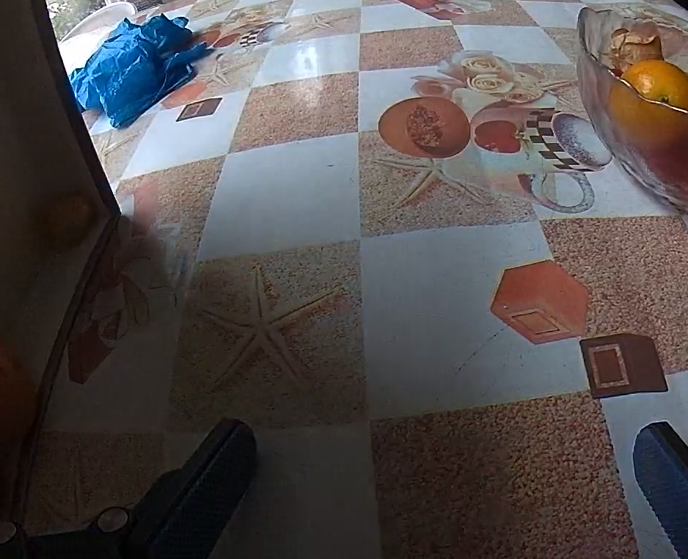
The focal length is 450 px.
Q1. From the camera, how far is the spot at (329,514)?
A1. 0.10 m or so.

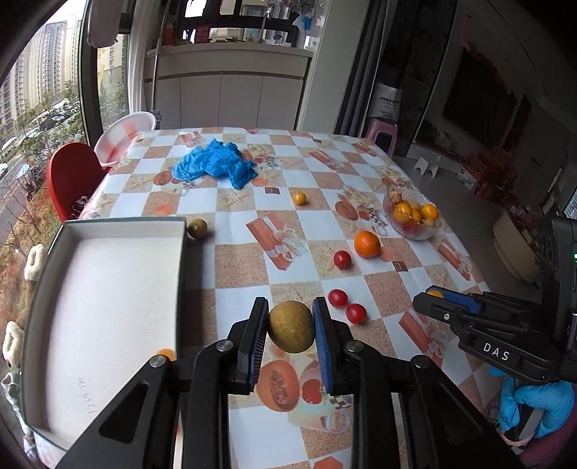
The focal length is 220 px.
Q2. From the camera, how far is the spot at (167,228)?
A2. 0.25 m or so.

